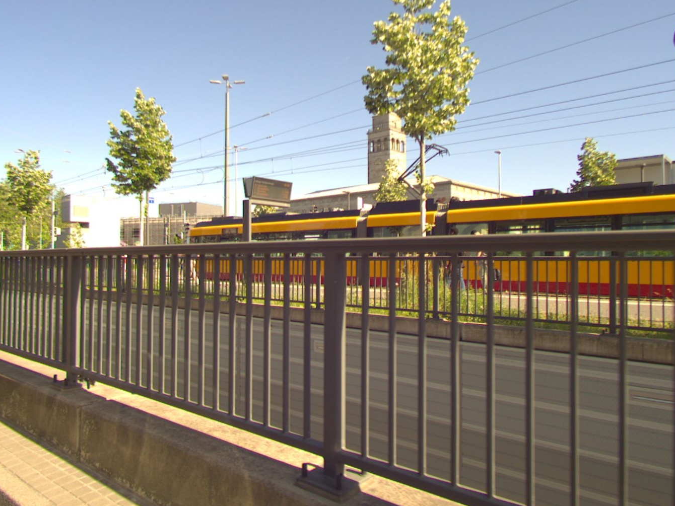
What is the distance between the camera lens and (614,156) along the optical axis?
21874 mm

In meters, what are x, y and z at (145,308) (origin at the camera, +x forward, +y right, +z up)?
(12.97, -5.09, -1.43)

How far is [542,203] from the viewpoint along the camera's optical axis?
54.0 feet

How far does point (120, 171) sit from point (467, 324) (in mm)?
12134

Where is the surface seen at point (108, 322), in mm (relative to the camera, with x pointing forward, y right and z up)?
(14119, -6642, -1954)

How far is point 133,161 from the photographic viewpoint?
1549 centimetres

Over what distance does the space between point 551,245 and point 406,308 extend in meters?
7.64

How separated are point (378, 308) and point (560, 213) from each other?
8.99m

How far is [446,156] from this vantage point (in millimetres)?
20056

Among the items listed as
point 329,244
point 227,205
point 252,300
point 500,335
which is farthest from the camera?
point 227,205

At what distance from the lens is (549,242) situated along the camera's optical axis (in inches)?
61.3

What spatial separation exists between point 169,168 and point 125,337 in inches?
225

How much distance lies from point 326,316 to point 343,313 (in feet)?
1.08

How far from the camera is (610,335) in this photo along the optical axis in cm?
753

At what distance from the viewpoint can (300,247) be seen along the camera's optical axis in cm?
225

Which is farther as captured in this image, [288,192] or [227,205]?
[227,205]

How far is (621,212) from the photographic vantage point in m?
14.9

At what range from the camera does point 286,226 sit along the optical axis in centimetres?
2283

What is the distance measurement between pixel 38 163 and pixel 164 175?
10.0 m

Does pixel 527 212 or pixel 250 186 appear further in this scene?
pixel 527 212

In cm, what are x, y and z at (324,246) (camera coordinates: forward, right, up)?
(214, -6, 3)

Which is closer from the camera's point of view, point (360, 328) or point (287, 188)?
point (360, 328)

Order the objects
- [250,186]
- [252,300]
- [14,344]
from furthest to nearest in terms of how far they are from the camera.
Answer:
1. [14,344]
2. [250,186]
3. [252,300]
